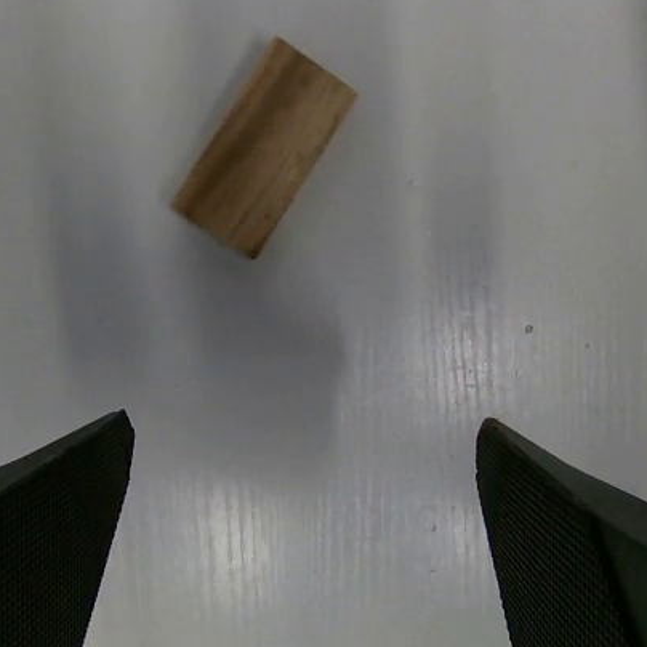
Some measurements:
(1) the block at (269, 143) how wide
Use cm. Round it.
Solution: 3
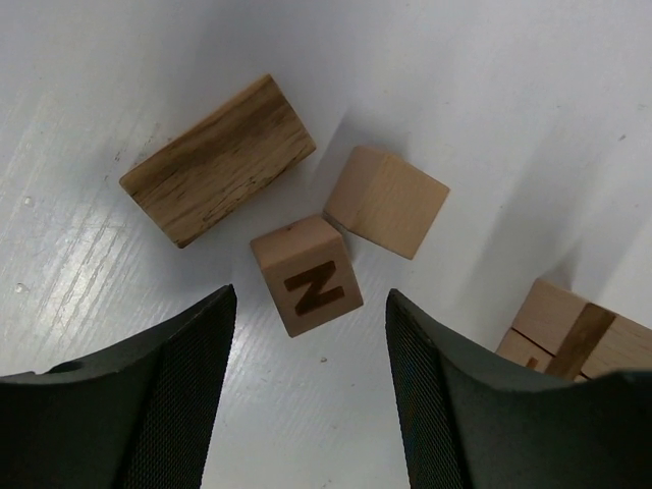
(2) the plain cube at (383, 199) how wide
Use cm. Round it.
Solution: 4
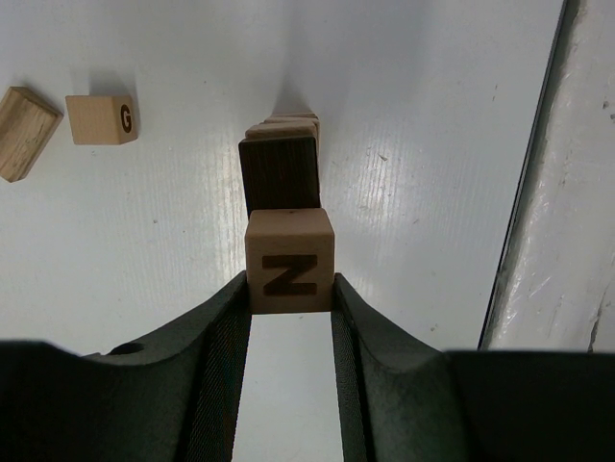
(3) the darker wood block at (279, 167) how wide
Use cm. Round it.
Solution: 3
